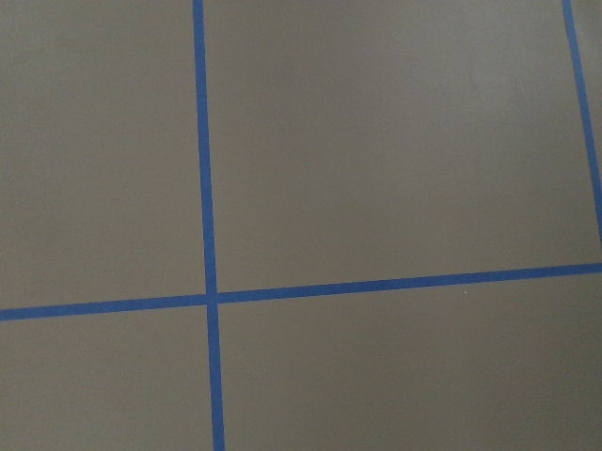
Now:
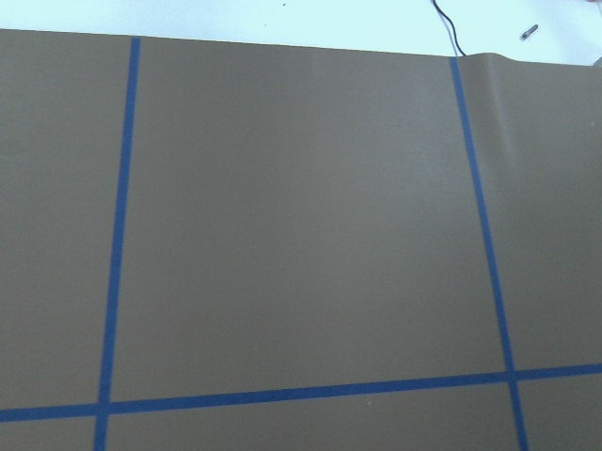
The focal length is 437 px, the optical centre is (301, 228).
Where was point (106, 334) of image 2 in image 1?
[208, 230]
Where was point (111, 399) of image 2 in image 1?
[218, 290]
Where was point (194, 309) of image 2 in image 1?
[288, 206]
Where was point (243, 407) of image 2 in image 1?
[341, 296]
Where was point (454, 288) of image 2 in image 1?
[551, 180]
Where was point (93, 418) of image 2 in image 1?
[204, 307]
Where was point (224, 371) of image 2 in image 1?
[321, 264]
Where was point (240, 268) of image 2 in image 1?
[330, 164]
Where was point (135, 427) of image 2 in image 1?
[243, 314]
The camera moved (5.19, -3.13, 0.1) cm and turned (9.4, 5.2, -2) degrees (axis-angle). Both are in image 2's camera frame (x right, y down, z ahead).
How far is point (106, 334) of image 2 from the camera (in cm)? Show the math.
In image 1: (208, 230)
Lens distortion: small
With the camera's turn undone = (208, 230) rotated by (-9.4, -5.2, 2) degrees = (163, 299)
Parallax in x = 163 - 106 = 57 px
Pixels from centre = 163 - 301 = -138 px
Depth = (focal length * move right - pixels from centre * move ahead) / parallax = (437 * 5.19 - (-138) * 0.1) / 57 = (2268.03 - (-13.8)) / 57 = 2281.83 / 57 = 40.0 cm
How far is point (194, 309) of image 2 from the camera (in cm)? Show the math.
In image 1: (288, 206)
Lens distortion: small
With the camera's turn undone = (288, 206) rotated by (-9.4, -5.2, 2) degrees = (247, 277)
Parallax in x = 247 - 194 = 53 px
Pixels from centre = 247 - 301 = -54 px
Depth = (focal length * move right - pixels from centre * move ahead) / parallax = (437 * 5.19 - (-54) * 0.1) / 53 = (2268.03 - (-5.4)) / 53 = 2273.43 / 53 = 42.9 cm
